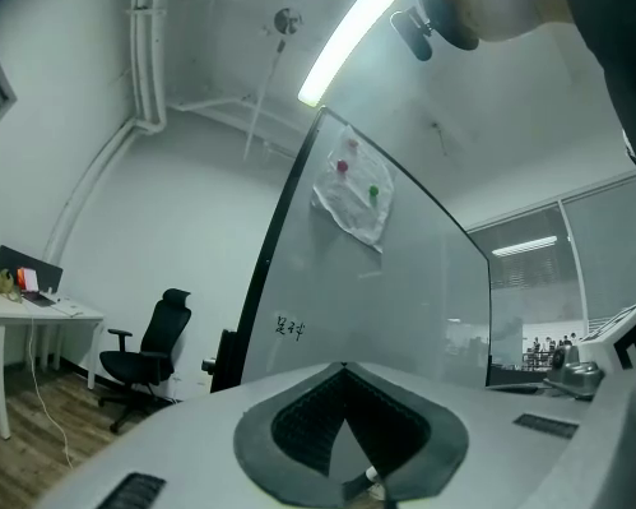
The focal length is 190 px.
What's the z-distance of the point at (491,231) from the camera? Around 4.9 ft
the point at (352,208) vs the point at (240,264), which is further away The point at (240,264)
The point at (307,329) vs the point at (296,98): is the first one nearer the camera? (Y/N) Y
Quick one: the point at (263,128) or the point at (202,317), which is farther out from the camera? The point at (263,128)
